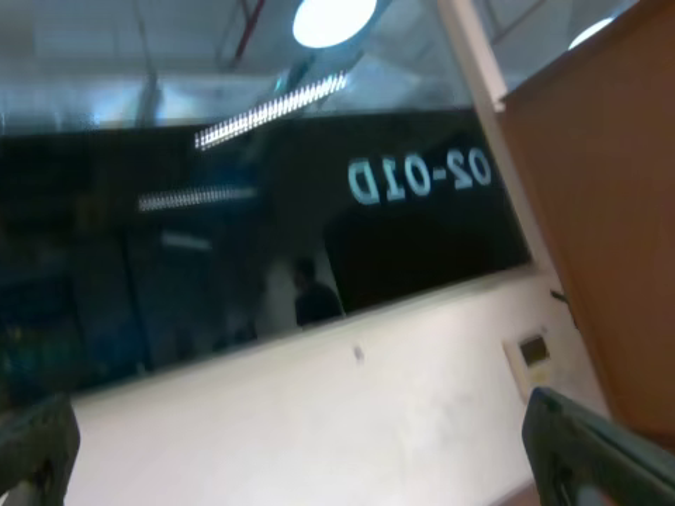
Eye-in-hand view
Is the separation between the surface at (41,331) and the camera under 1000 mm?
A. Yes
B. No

A

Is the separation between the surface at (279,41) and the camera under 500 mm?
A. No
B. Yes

A

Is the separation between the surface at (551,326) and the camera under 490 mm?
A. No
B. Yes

A

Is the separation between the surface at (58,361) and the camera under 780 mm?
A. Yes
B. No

A

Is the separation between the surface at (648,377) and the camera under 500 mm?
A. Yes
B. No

B

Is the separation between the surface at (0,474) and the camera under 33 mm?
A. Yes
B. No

B

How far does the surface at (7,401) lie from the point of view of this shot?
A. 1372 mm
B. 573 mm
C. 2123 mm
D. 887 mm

B

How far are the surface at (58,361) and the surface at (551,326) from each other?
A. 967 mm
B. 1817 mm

A

